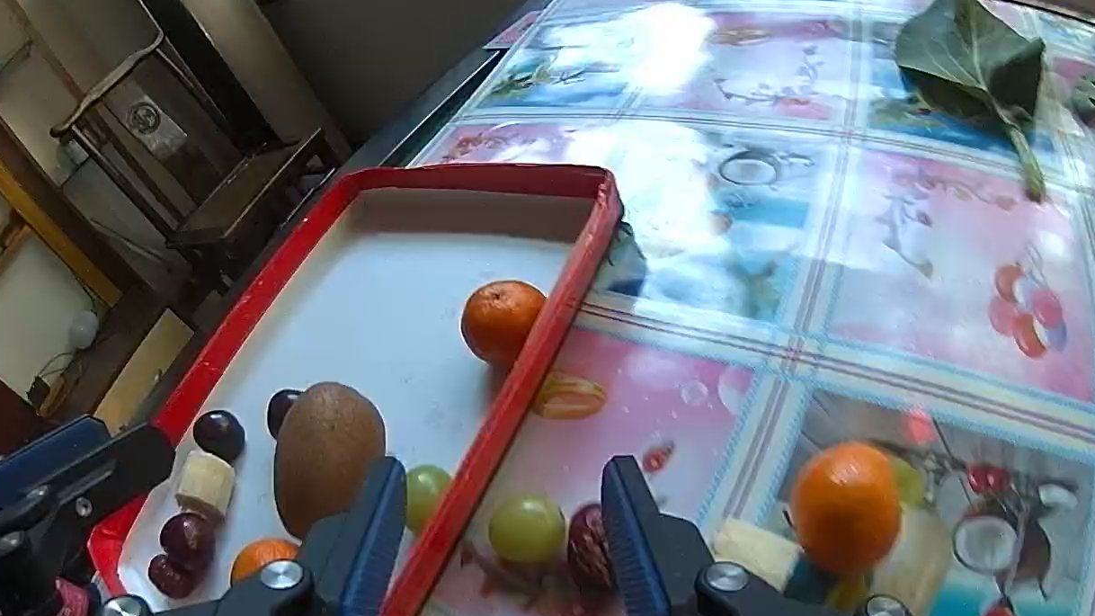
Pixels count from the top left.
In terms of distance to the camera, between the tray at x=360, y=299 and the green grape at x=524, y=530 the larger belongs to the tray.
